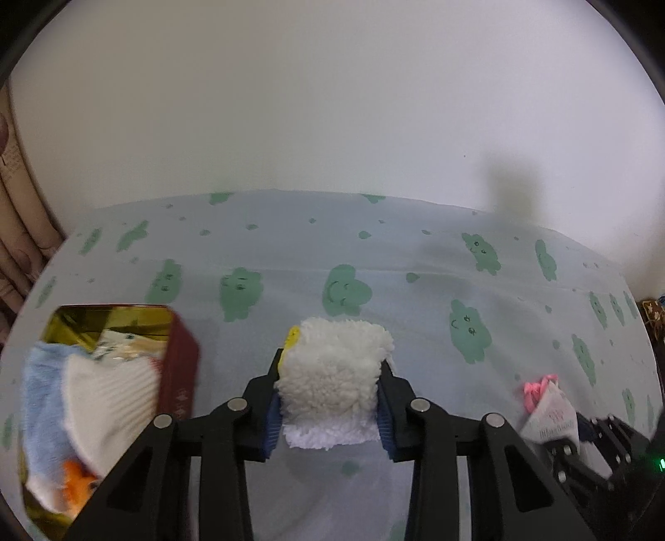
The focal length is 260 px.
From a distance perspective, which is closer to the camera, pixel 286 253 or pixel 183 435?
pixel 183 435

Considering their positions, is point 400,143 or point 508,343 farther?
point 400,143

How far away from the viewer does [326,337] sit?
10.1cm

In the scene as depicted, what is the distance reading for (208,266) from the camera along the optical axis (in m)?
0.25

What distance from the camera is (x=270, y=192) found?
32.9cm

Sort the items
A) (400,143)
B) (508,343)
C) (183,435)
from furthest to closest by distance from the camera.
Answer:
1. (400,143)
2. (508,343)
3. (183,435)

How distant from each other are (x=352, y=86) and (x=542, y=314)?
33.0 centimetres

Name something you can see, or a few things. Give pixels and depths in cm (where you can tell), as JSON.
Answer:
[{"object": "dark red toffee tin", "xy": [179, 366], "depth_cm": 15.2}, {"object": "pouch", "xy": [549, 412]}, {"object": "pale cloth", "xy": [416, 300], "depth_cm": 22.8}]

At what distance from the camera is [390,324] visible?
21.2 cm

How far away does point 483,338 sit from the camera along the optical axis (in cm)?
20.1

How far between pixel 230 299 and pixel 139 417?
0.450 feet

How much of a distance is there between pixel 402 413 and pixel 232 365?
0.506 ft

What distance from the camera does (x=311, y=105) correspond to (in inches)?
9.25

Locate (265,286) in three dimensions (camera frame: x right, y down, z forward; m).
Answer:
(-0.059, 0.000, 0.236)

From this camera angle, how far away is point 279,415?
0.272 feet

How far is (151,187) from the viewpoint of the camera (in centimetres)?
32.6

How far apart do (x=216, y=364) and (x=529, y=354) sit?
0.29 m

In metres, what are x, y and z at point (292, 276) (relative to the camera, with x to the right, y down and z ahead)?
(-0.034, -0.010, 0.244)
